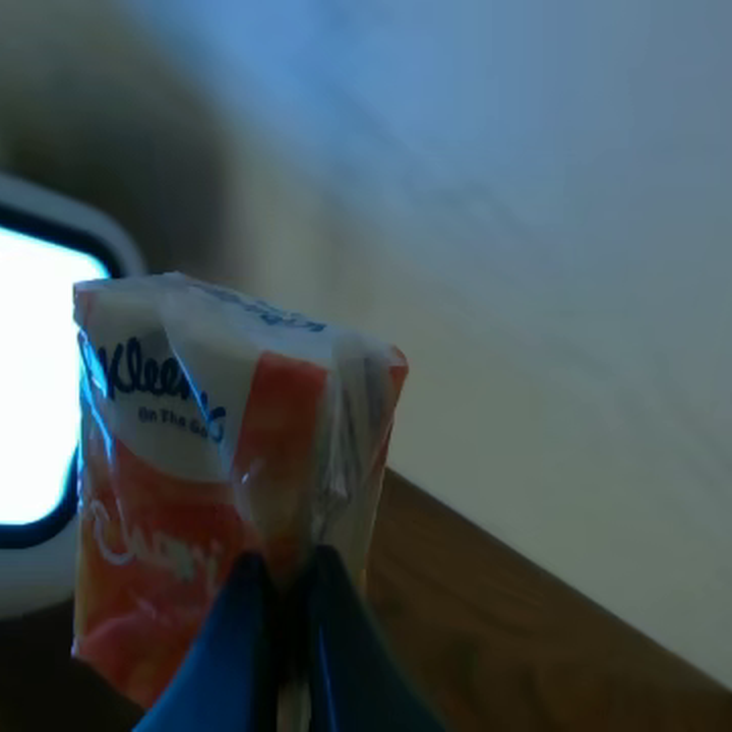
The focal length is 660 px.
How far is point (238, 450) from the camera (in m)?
0.096
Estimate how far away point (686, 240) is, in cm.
19.4
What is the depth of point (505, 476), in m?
0.357
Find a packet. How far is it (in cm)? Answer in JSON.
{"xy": [238, 395], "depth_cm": 9.5}
